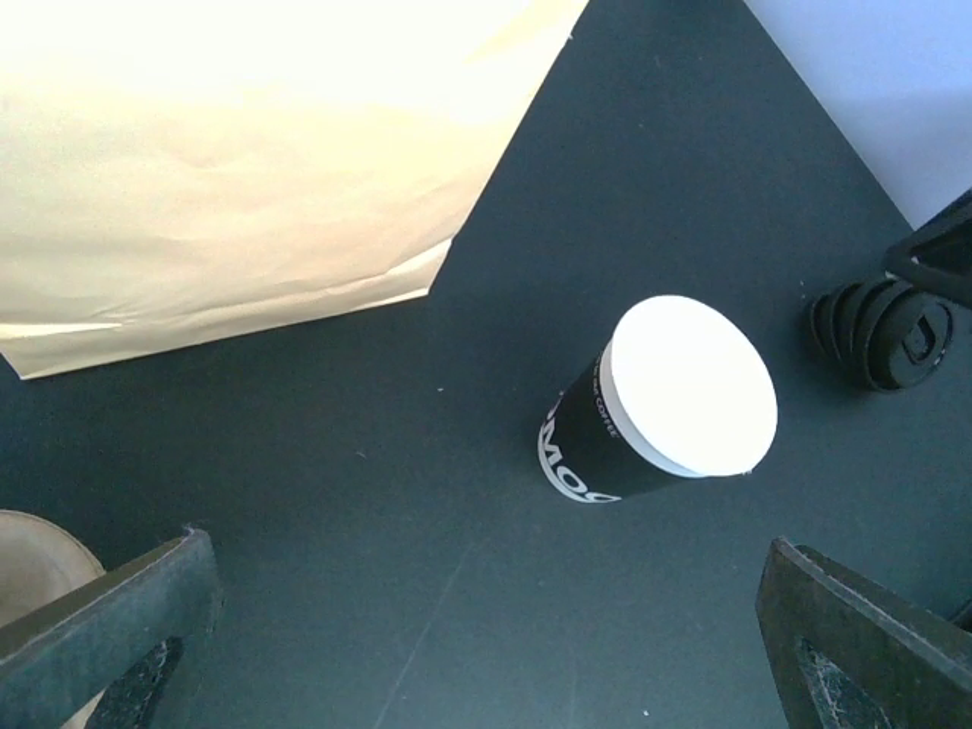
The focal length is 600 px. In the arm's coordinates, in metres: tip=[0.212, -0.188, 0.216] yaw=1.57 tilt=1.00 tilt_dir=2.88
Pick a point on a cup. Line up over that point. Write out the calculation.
Cup: pixel (673, 406)
Where the gripper would land: (322, 649)
Offset right in the picture ≈ 0.122 m
Offset up in the picture ≈ 0.094 m
Picture right, in the arm's axes = (cos(yaw), sin(yaw)) = (cos(1.57), sin(1.57)) = (0.001, 1.000)
Picture up, in the arm's axes = (-sin(yaw), cos(yaw)) = (-1.000, 0.001)
Move = offset right × picture right + offset up × picture up = 0.122 × (0.001, 1.000) + 0.094 × (-1.000, 0.001) = (-0.094, 0.122) m
New position = tip + move = (0.212, -0.188) + (-0.094, 0.122) = (0.118, -0.066) m
Length of the move = √((-0.094)² + 0.122²) = 0.154 m
Lined up already (within 0.02 m)? 0.154 ≥ 0.02, so no
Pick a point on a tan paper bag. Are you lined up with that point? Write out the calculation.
Tan paper bag: pixel (224, 167)
Where the gripper would land: (322, 649)
Offset right in the picture ≈ -0.067 m
Offset up in the picture ≈ 0.127 m
Picture right, in the arm's axes = (cos(yaw), sin(yaw)) = (cos(1.57), sin(1.57)) = (0.001, 1.000)
Picture up, in the arm's axes = (-sin(yaw), cos(yaw)) = (-1.000, 0.001)
Move = offset right × picture right + offset up × picture up = -0.067 × (0.001, 1.000) + 0.127 × (-1.000, 0.001) = (-0.127, -0.067) m
New position = tip + move = (0.212, -0.188) + (-0.127, -0.067) = (0.085, -0.255) m
Length of the move = √((-0.127)² + (-0.067)²) = 0.144 m
Lined up (within 0.02 m)? 0.144 ≥ 0.02, so no
